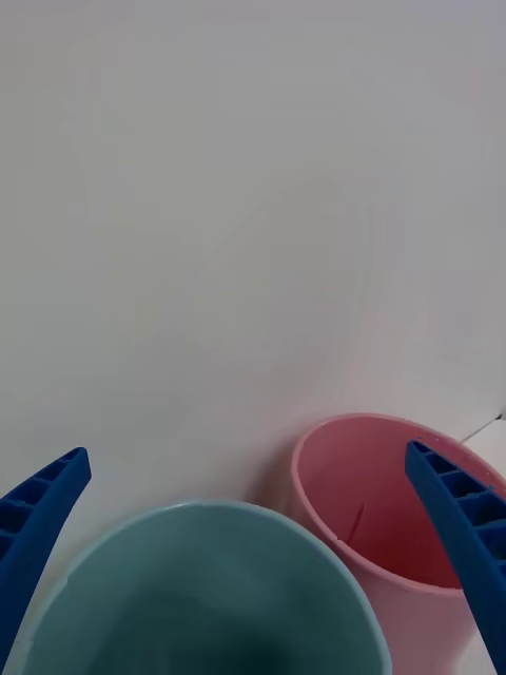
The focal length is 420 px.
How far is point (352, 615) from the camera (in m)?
0.218
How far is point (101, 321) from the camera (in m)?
0.207
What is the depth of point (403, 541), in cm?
38.8
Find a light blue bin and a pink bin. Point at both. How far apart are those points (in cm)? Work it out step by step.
Light blue bin: at (202, 586), depth ≈ 27.5 cm
Pink bin: at (353, 486), depth ≈ 39.4 cm
Gap across the image ≈ 13.2 cm
Depth gap = 39.4 - 27.5 = 11.9 cm
Total distance = √(gap across the image² + depth gap²) = √(13.2² + 11.9²) = 17.8 cm
